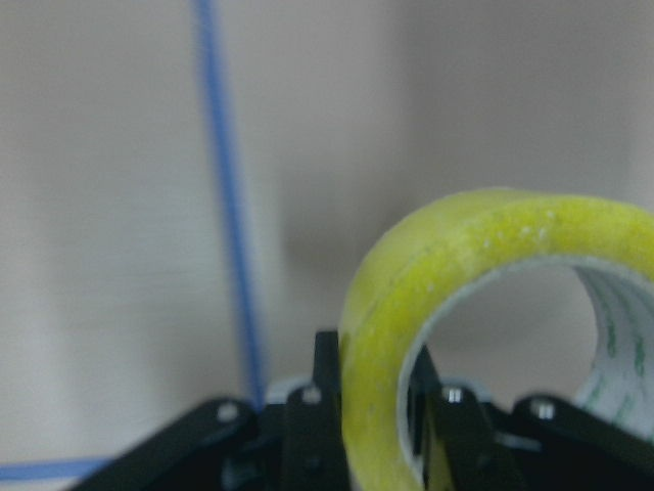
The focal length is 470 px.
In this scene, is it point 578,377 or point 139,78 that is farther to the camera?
point 578,377

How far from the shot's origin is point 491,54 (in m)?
0.23

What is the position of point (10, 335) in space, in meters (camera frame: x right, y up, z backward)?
(-0.154, -0.043, -0.226)

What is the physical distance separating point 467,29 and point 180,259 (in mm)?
178

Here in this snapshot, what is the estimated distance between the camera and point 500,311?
0.24m

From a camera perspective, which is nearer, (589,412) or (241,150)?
(589,412)

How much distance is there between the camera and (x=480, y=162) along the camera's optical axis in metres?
0.23

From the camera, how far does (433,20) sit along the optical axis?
0.23 metres

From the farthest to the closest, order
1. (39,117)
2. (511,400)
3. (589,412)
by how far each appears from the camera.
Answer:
(511,400) > (39,117) > (589,412)

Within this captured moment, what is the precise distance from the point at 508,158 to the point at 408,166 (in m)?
0.05

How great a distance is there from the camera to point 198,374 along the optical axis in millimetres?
232

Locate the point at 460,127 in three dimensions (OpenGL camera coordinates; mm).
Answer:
(63, 57, -231)

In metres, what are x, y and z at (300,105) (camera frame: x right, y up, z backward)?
(-0.015, 0.066, -0.225)

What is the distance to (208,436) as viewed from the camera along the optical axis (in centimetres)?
10.2

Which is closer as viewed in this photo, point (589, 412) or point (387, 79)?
point (589, 412)

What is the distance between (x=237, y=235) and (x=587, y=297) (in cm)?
17.8

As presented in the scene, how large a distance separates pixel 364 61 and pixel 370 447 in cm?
17.2

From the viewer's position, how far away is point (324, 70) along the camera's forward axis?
22.5cm

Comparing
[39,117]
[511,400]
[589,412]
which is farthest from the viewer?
[511,400]

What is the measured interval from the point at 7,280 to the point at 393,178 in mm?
191

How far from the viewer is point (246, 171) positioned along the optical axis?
22.6 centimetres

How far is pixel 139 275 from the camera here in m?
0.23

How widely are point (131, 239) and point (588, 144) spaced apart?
0.23 meters
